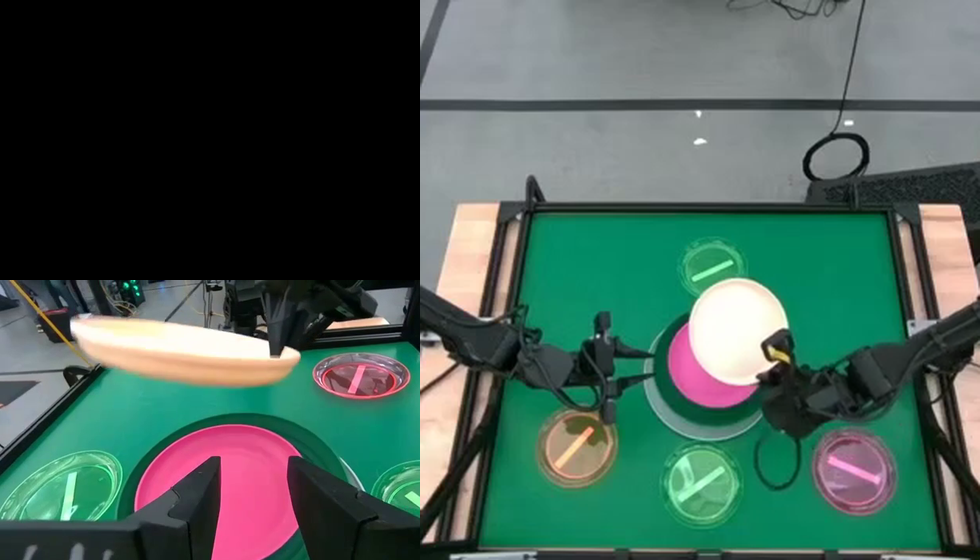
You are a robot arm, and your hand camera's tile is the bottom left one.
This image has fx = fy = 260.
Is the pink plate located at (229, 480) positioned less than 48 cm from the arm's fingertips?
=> Yes
